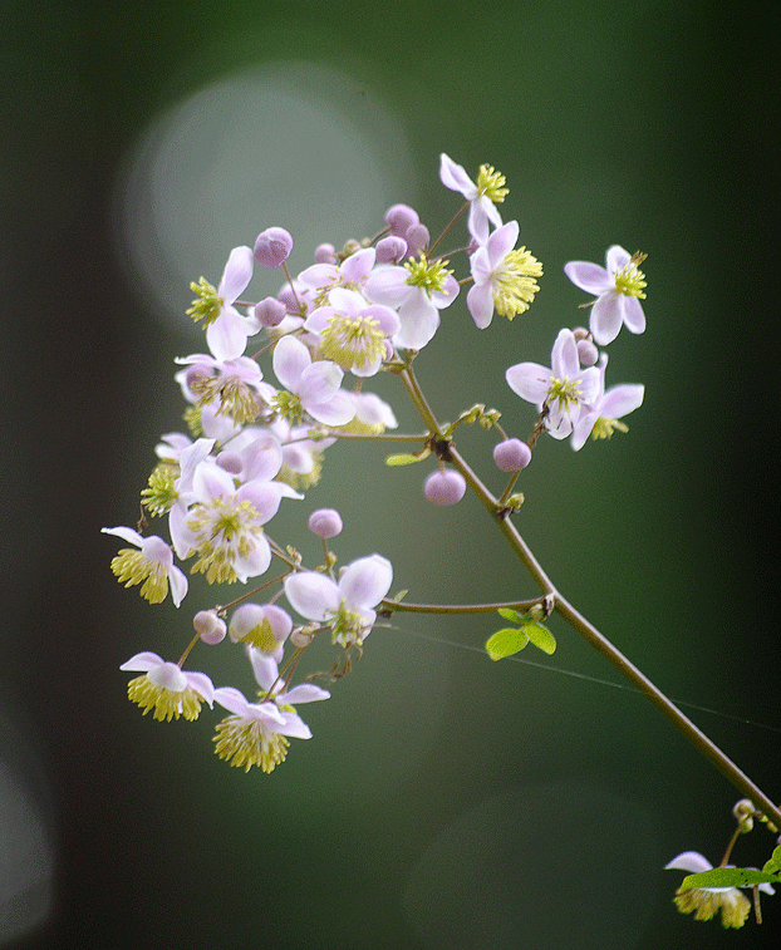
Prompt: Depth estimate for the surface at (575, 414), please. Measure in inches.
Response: I'd say 6.6in.

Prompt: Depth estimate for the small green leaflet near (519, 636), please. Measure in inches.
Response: I'd say 6.1in.

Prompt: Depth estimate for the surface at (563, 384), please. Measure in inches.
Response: I'd say 6.4in.

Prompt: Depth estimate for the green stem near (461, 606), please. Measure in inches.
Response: I'd say 5.8in.

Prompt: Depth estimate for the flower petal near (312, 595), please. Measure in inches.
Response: I'd say 6.0in.

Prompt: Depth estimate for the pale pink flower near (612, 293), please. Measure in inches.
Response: I'd say 7.1in.

